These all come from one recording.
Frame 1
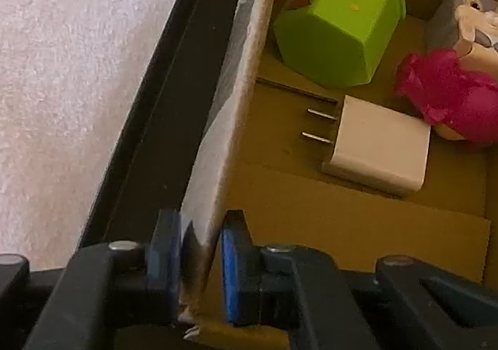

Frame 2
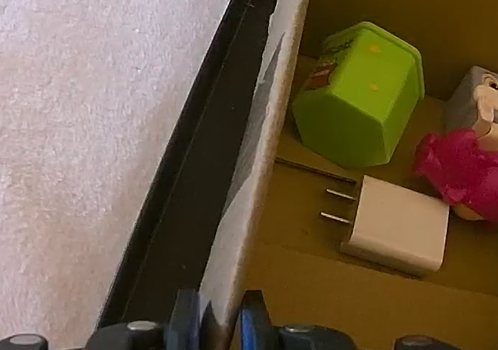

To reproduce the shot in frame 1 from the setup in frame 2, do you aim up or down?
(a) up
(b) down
b
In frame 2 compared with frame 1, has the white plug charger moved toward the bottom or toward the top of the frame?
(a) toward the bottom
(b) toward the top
a
